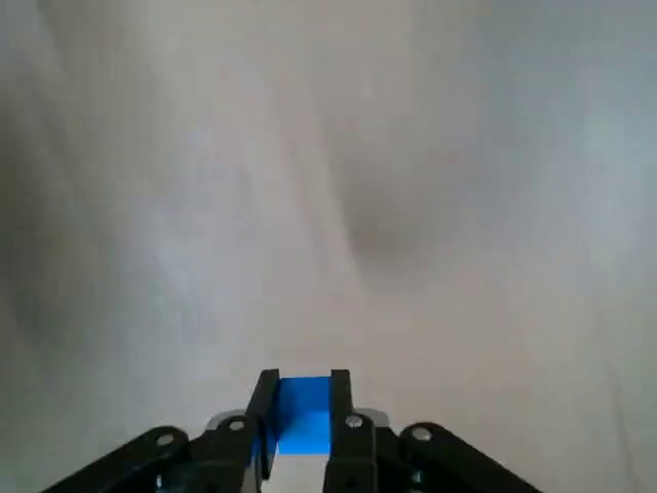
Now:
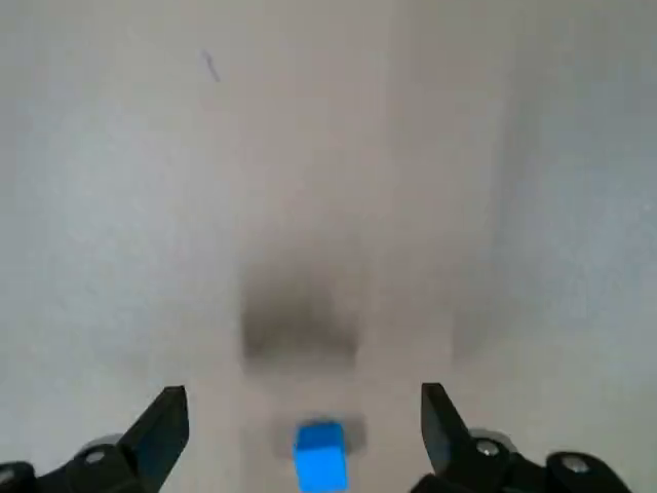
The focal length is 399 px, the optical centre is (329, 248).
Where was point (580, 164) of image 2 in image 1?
[519, 140]
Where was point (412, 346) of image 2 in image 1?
[435, 299]
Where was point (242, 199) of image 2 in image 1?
[290, 231]
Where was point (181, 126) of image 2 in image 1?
[235, 194]
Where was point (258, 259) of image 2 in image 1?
[311, 269]
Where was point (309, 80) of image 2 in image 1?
[314, 138]
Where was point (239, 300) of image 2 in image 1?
[306, 301]
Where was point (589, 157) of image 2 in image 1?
[524, 133]
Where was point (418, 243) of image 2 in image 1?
[420, 227]
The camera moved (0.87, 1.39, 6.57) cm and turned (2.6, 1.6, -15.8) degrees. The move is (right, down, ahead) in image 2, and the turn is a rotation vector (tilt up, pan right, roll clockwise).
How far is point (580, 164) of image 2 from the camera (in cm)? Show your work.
Same point in image 1: (519, 140)
Lens distortion: small
Corrected for the turn = (519, 140) rotated by (-2.6, -1.6, 15.8) degrees = (523, 213)
Shift in x = 523 − 580 = -57 px
Pixels from centre = 523 − 329 = 194 px
Depth = (focal length × move right − pixels from centre × move ahead) ÷ shift = (399 × 0.87 − 194 × 6.57) ÷ (-57) = (347.13 − 1274.58) ÷ (-57) = -927.45 ÷ (-57) = 16.3 cm
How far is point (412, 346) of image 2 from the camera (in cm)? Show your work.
Same point in image 1: (435, 299)
Lens distortion: small
Corrected for the turn = (435, 299) rotated by (-2.6, -1.6, 15.8) degrees = (404, 342)
Shift in x = 404 − 412 = -8 px, too small to triangulate
Depth ≈ 17.9 cm
